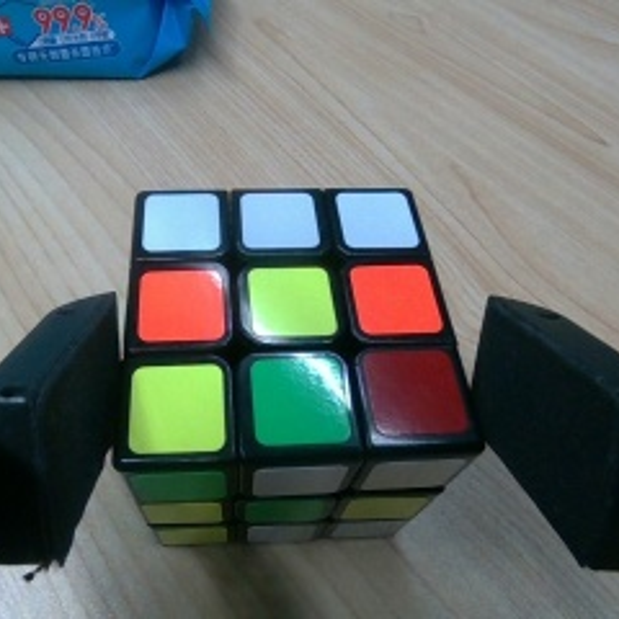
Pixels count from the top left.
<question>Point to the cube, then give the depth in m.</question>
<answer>(290, 303), 0.089 m</answer>
